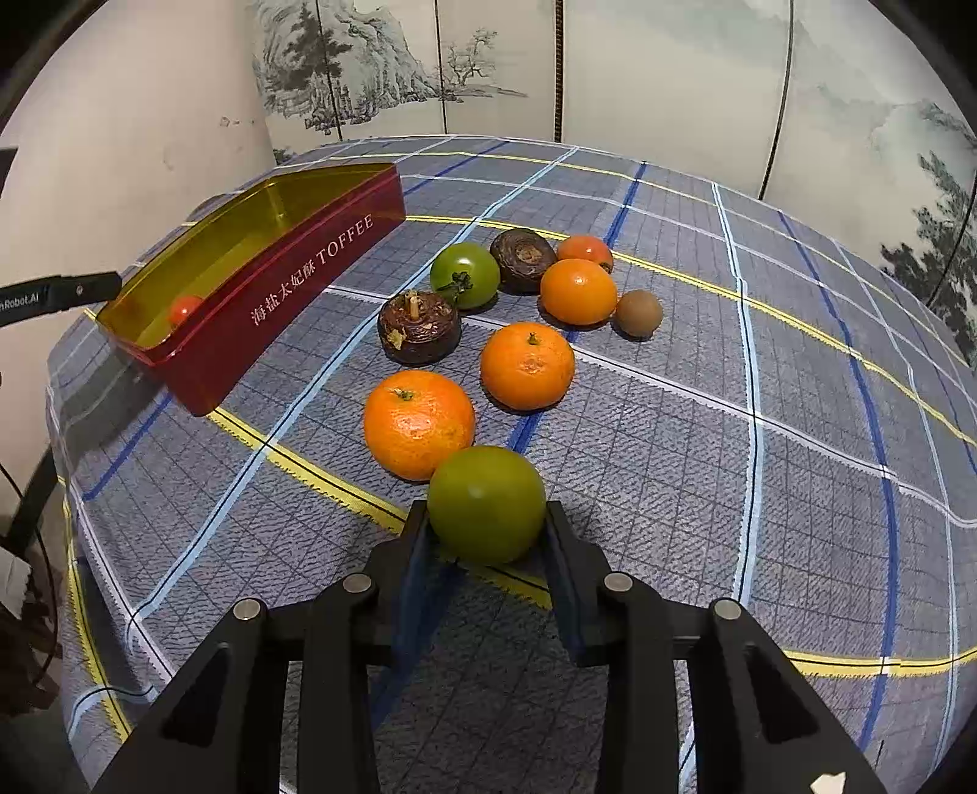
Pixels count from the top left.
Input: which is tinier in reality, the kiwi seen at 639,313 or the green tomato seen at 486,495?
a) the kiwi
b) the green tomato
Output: a
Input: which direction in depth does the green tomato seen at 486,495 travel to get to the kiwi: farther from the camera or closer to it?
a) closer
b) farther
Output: b
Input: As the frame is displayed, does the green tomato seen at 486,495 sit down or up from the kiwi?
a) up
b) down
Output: b
